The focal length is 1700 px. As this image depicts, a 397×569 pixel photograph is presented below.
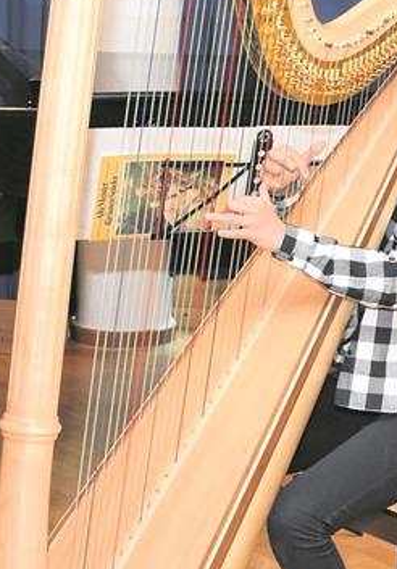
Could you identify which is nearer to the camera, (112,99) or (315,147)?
(315,147)

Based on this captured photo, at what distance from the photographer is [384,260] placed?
2.41 metres

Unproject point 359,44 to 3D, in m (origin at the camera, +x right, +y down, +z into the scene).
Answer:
(0.26, -0.39, 2.73)

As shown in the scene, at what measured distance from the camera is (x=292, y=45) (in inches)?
99.3

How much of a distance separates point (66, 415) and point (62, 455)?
1.07 feet

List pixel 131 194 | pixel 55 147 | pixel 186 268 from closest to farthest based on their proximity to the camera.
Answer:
pixel 55 147 < pixel 131 194 < pixel 186 268

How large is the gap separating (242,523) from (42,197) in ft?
2.03

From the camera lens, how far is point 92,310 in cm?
496

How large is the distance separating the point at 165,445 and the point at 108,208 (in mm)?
753

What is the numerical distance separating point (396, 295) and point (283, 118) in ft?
3.92

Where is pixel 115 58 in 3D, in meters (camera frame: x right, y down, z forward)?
(-0.19, -0.53, 3.98)

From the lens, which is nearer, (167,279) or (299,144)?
(299,144)

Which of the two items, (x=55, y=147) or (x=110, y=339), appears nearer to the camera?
(x=55, y=147)

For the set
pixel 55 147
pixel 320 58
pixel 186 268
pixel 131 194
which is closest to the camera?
pixel 55 147

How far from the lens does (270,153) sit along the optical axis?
107 inches

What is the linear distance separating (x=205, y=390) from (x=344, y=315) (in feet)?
0.79

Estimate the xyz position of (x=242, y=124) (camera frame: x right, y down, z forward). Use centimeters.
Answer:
(9, -31, 333)

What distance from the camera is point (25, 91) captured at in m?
3.47

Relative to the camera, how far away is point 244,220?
7.65 feet

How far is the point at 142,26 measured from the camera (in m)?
4.77

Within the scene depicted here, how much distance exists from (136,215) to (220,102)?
1.54 feet

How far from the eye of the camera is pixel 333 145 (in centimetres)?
325

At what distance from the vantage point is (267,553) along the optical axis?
10.8 feet
